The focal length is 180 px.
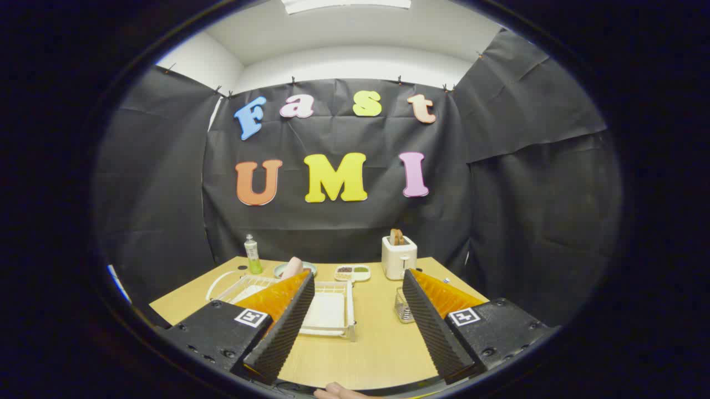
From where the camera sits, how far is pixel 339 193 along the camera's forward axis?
1.01 metres

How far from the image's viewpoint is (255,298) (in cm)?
8.1

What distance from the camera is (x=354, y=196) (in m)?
1.01

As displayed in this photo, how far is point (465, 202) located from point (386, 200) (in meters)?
0.53

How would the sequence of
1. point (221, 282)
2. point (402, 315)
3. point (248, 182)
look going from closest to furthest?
1. point (402, 315)
2. point (221, 282)
3. point (248, 182)

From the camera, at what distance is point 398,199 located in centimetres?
101.6

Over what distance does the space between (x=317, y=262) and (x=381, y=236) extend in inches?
16.54

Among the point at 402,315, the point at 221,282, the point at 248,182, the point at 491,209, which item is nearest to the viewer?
the point at 402,315

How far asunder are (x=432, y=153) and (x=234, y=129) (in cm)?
136.4

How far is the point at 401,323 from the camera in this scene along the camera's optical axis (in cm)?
37.5

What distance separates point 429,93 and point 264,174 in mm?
1337

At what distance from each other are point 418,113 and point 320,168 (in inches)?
30.96

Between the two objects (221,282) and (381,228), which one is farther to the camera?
(381,228)

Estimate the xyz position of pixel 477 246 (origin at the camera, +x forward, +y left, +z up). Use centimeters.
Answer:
(91.8, -74.1, -30.3)

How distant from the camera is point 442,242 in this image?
1.03 m

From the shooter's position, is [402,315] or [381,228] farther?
[381,228]

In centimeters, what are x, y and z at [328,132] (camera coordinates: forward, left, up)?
(100.1, 19.5, 50.3)

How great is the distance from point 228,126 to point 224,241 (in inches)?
36.06

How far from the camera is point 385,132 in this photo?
40.59 inches

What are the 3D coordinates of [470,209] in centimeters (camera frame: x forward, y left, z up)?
(101.3, -72.0, -3.6)

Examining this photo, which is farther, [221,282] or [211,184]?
[211,184]

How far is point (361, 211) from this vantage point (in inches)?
39.82

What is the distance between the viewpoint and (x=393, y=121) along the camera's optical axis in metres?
1.03
